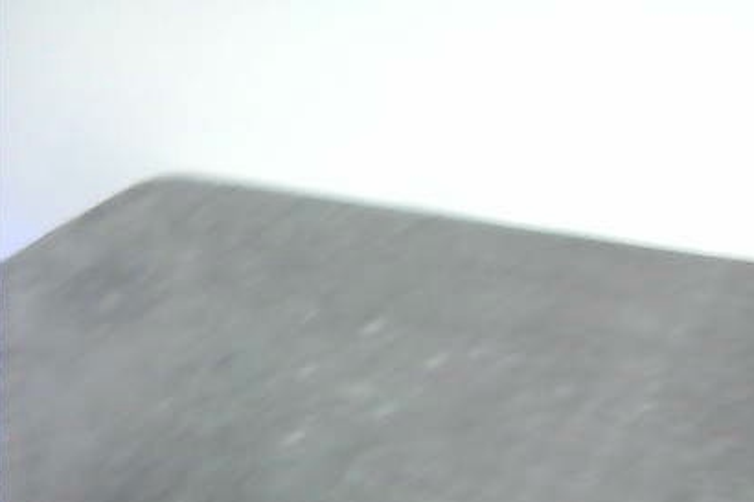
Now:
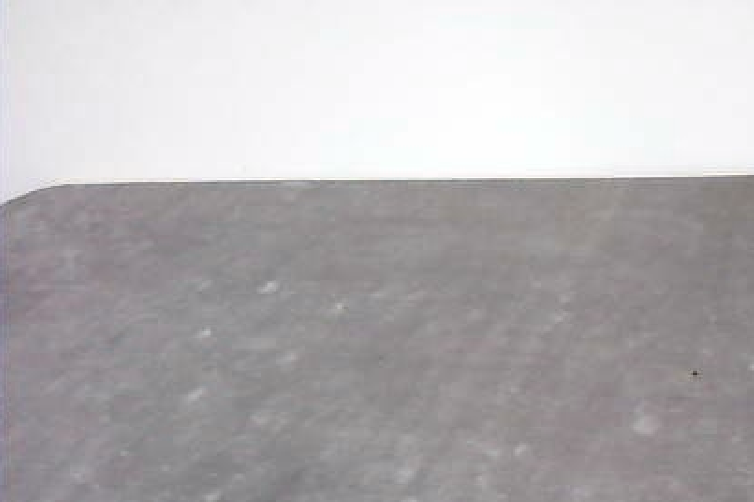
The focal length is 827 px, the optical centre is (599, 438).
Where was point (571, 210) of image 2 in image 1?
[667, 285]
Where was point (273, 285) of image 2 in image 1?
[376, 325]
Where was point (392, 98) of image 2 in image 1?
[509, 149]
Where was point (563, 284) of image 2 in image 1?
[652, 369]
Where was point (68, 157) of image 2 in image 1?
[191, 153]
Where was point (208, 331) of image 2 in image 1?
[312, 368]
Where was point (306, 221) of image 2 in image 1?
[411, 258]
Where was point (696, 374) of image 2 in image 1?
out of view
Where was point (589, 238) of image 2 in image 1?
[682, 321]
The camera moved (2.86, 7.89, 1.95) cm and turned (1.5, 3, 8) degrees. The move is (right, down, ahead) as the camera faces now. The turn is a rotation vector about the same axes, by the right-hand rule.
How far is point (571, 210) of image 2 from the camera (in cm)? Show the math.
Same point in image 1: (667, 285)
Lens distortion: small
Without the rotation = (667, 285) rotated by (-1.5, -3, -8) degrees = (603, 303)
Shift in y = 303 − 210 = 93 px
Pixels from centre = 303 − 438 = -135 px
Depth = (focal length × move down − pixels from centre × move ahead) / shift = (827 × 7.89 − (-135) × 1.95) / 93 = (6525.03 − (-263.25)) / 93 = 6788.28 / 93 = 73.0 cm
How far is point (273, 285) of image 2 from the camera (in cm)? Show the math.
Same point in image 1: (376, 325)
Lens distortion: small
Without the rotation = (376, 325) rotated by (-1.5, -3, -8) degrees = (317, 381)
Shift in y = 381 − 285 = 96 px
Pixels from centre = 381 − 438 = -57 px
Depth = (focal length × move down − pixels from centre × move ahead) / shift = (827 × 7.89 − (-57) × 1.95) / 96 = (6525.03 − (-111.15)) / 96 = 6636.18 / 96 = 69.1 cm
